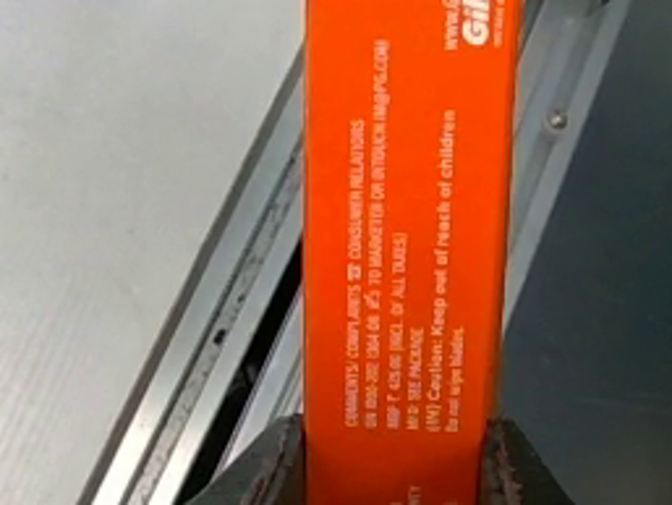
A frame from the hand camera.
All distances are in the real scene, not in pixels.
Prompt: How much is the distance from the spot at pixel (19,45) to the spot at pixel (568,145)?
Response: Roughly 24.1cm.

Prompt: camera to the spot at pixel (432,474) longer than camera to the spot at pixel (19,45)?
Response: No.

Prompt: Estimate the camera's range to the spot at pixel (568,61).
Response: Roughly 48.4cm.

Prompt: Estimate the distance between the camera and the spot at pixel (526,213).
Response: Roughly 46.0cm.

Prompt: Distance of the spot at pixel (294,111) from the lens?
Response: Roughly 45.3cm.

